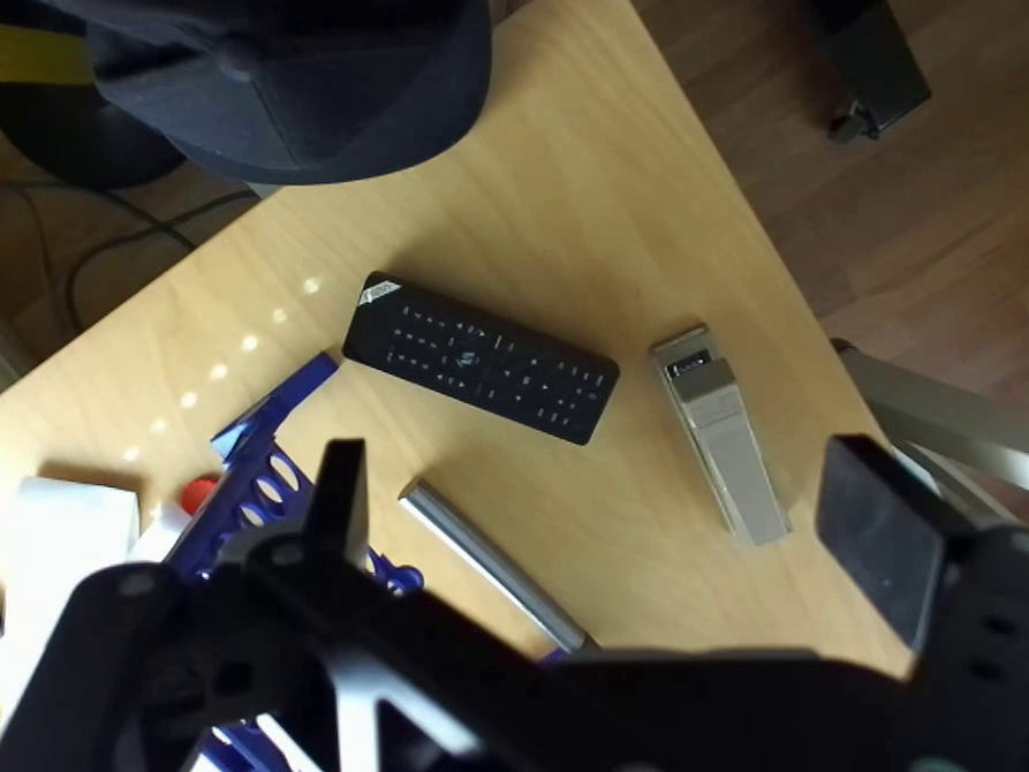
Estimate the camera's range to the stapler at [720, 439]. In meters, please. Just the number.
0.473
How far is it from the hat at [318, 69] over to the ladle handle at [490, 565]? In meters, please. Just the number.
0.350
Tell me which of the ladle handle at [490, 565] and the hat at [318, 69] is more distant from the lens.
ladle handle
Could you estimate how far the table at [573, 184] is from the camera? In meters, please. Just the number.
0.489
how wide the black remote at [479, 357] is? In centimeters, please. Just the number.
5.5
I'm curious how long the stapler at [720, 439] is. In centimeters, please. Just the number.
13.5
